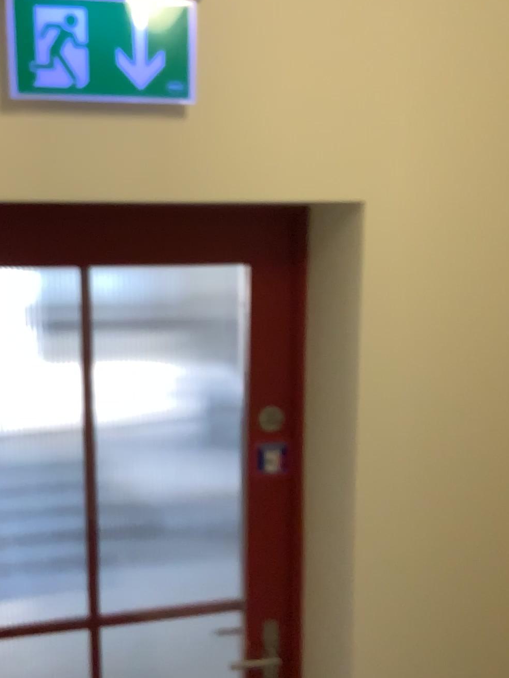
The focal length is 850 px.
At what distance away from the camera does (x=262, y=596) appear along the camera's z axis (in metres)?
2.09

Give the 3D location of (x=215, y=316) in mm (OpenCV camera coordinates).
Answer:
(-156, -91, 3405)

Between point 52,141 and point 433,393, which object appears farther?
point 433,393

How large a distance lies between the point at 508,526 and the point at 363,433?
1.38 ft

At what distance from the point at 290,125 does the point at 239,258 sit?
43 centimetres

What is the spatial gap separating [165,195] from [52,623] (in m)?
1.13

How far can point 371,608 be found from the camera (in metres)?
1.81

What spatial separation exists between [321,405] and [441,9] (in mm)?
856

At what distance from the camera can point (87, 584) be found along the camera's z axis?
6.77ft

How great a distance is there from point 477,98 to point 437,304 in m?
0.41

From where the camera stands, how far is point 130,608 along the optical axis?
84.9 inches

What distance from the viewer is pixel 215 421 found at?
3.35m

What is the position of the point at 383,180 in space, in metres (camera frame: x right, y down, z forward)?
(0.25, -0.31, 1.66)

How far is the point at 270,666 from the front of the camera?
6.96 feet

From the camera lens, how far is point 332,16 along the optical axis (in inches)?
62.3

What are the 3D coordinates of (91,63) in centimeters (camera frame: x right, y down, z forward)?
(-28, -47, 144)

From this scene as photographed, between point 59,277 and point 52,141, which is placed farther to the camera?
point 59,277

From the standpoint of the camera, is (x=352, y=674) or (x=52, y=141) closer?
(x=52, y=141)

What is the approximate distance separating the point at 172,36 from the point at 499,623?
142 cm

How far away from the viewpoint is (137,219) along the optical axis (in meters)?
1.88

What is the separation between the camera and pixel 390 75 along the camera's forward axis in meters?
1.63
